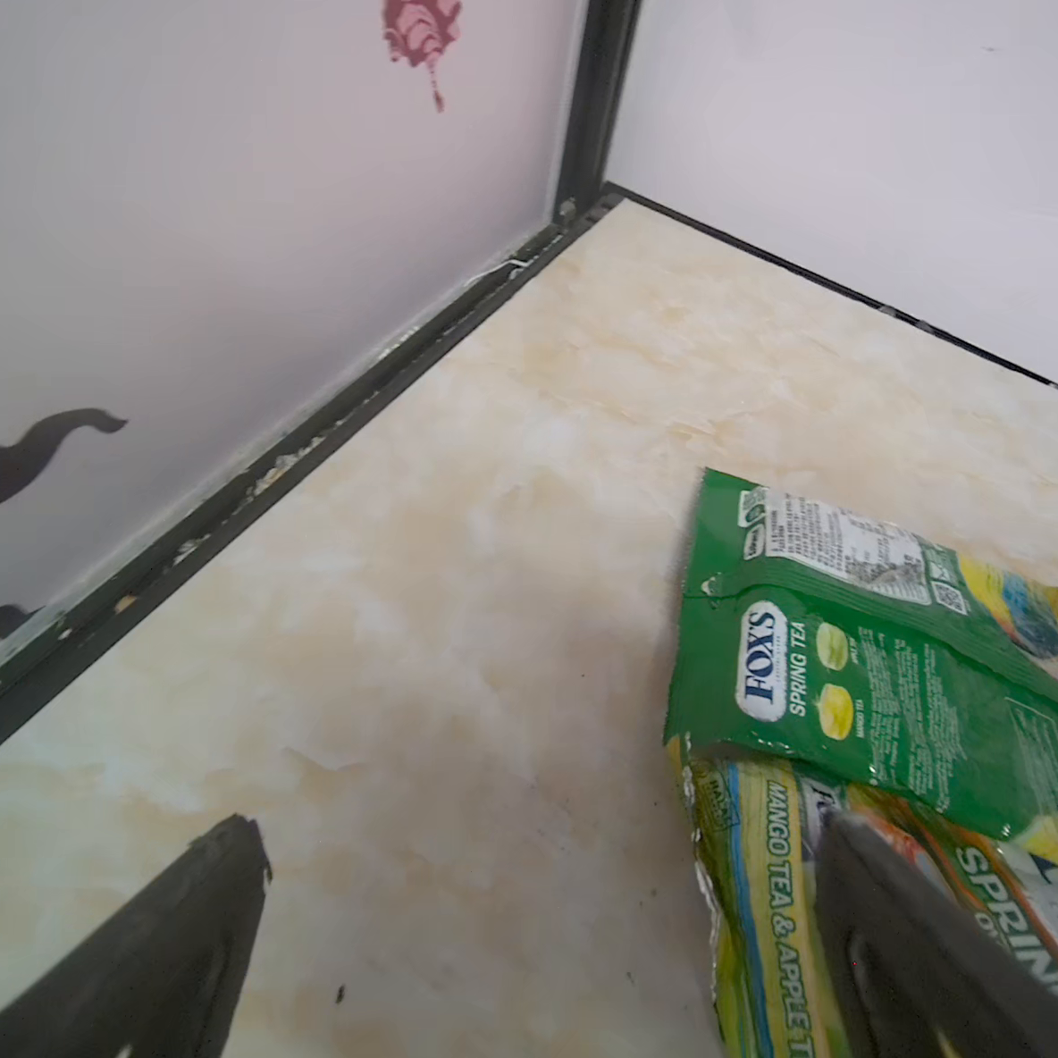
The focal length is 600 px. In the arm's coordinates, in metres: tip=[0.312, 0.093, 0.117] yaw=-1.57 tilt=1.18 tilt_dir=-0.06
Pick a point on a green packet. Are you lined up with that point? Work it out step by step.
Green packet: at (890, 707)
Where the gripper would land if lowered vertically: (477, 952)
Error right in the image ~ 0.131 m
Error up in the image ~ 0.059 m
Image right, in the arm's axes = (cos(yaw), sin(yaw)) = (cos(-1.57), sin(-1.57)) = (0.001, -1.000)
Image up, in the arm's axes = (-sin(yaw), cos(yaw)) = (1.000, 0.001)
Move = error right * image right + error up * image up = 0.131 * (0.001, -1.000) + 0.059 * (1.000, 0.001) = (0.059, -0.131) m
New position = tip + move = (0.312, 0.093) + (0.059, -0.131) = (0.371, -0.038) m
Distance to move = sqrt(0.059**2 + (-0.131)**2) = 0.144 m
Lined up (within 0.02 m)? 0.144 >= 0.02, so no
